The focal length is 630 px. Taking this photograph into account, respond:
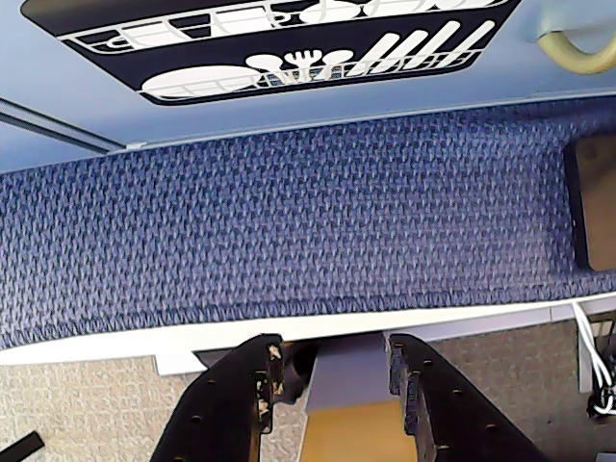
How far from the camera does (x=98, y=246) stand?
289 mm
